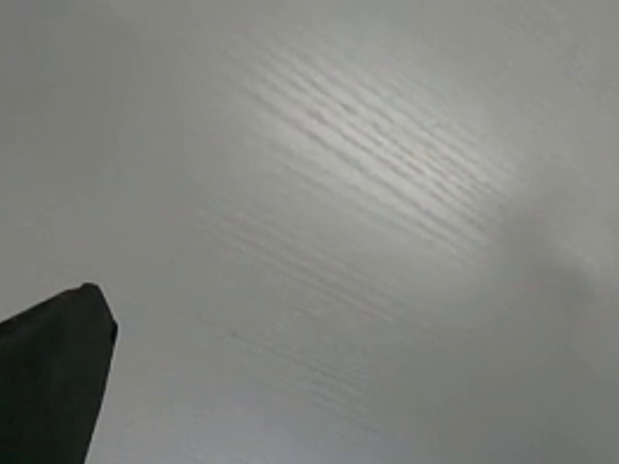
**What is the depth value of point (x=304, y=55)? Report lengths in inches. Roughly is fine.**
14 inches

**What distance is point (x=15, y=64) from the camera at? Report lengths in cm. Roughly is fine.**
34 centimetres

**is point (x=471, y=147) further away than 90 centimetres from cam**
no

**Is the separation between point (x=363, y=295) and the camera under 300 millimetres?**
no

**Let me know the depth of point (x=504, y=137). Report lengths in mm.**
393 millimetres

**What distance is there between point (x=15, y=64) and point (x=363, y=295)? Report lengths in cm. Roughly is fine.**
16 centimetres

